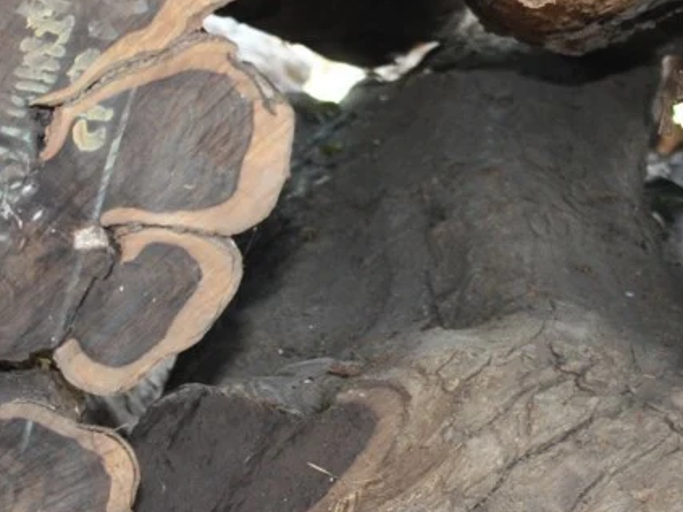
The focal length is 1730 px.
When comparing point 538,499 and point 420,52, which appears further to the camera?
point 420,52

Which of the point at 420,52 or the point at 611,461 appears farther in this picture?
the point at 420,52

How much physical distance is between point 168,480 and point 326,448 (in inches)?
7.8

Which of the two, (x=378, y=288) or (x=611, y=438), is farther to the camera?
(x=378, y=288)

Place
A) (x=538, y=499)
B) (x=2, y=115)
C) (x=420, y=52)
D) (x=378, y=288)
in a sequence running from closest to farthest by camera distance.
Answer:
(x=2, y=115)
(x=538, y=499)
(x=378, y=288)
(x=420, y=52)

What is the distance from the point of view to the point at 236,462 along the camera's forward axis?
7.18 feet

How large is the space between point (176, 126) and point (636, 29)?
100 cm

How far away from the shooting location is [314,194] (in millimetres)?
3027

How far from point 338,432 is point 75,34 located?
63cm

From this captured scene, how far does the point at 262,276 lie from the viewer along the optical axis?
9.21 feet

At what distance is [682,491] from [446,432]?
314mm

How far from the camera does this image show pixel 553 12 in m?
2.45

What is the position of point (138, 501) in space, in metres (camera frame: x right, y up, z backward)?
(-0.25, -0.30, -2.18)

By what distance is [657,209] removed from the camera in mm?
3221

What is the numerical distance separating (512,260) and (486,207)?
0.51ft

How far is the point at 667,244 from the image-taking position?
3.01m

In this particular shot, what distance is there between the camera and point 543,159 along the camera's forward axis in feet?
9.47

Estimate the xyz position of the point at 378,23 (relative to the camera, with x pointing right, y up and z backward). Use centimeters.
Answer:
(7, 45, -336)

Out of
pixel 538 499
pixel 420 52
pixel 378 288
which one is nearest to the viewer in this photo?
pixel 538 499

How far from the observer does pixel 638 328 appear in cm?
253

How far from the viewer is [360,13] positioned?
3.32 metres

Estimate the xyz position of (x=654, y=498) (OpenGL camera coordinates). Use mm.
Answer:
(402, -311, -2213)

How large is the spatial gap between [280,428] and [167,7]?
593 millimetres
